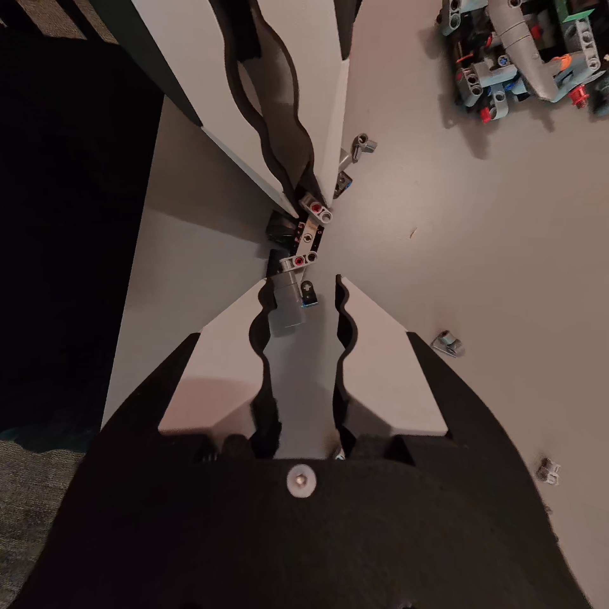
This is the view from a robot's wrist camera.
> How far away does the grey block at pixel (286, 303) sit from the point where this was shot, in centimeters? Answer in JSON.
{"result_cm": 15.7}
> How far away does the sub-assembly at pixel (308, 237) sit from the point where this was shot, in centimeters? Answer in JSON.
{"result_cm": 16.0}
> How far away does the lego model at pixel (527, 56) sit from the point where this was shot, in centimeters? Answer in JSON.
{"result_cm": 14.2}
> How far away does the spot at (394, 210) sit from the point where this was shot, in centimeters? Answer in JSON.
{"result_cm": 17.7}
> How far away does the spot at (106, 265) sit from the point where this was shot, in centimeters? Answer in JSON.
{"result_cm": 17.3}
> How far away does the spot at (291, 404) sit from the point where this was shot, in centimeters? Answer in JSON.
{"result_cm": 17.6}
